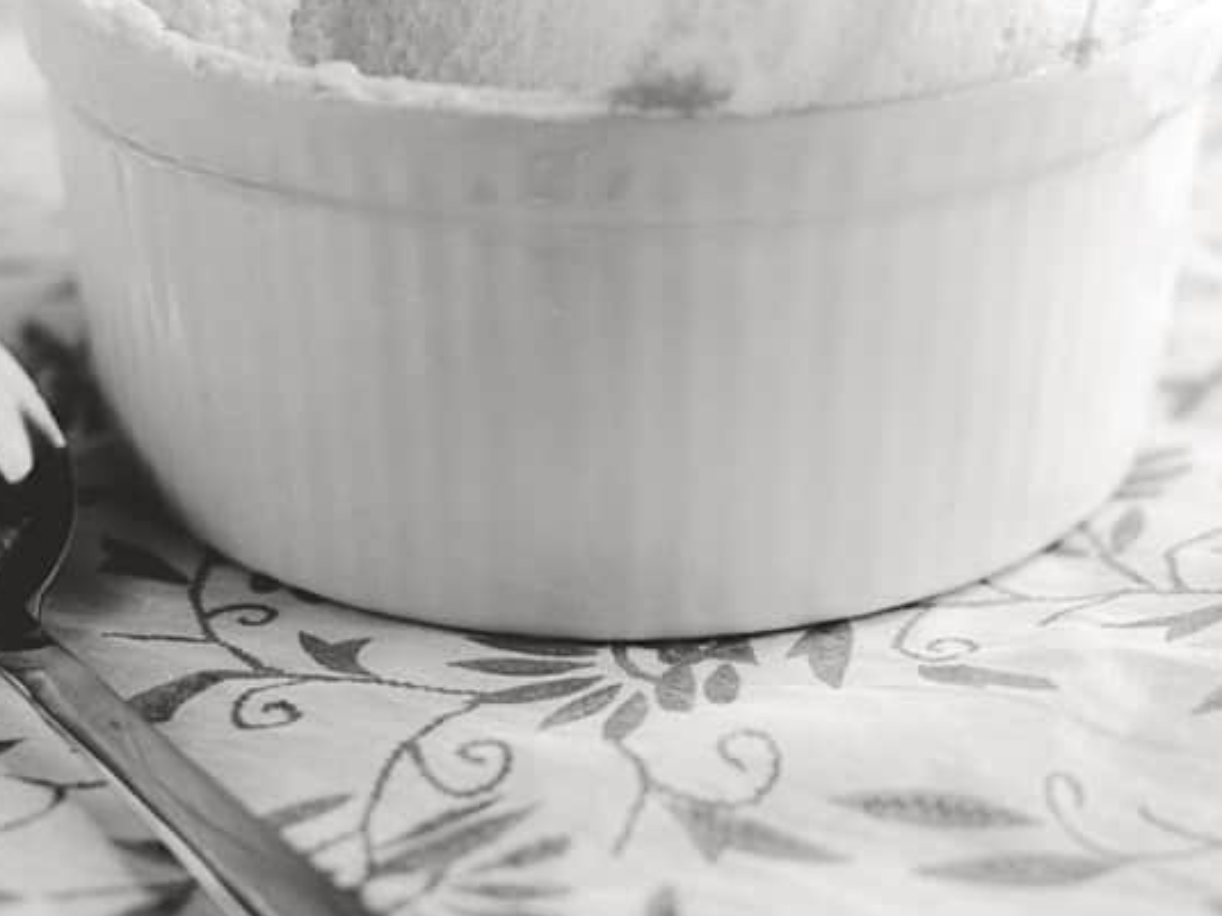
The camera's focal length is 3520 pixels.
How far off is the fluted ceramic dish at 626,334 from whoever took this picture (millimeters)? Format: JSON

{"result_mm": 259}

